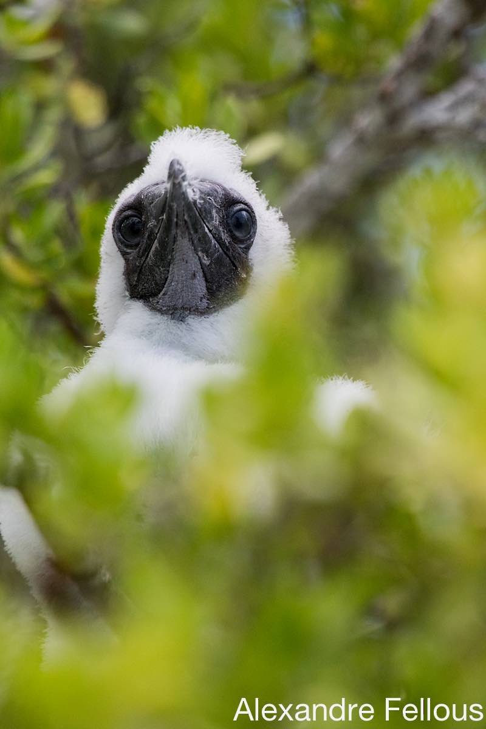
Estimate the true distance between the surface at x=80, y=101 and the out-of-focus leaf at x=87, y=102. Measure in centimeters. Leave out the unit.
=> 0.4
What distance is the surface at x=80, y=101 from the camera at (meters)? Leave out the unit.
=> 0.876
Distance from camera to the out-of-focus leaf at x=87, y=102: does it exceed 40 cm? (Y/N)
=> Y
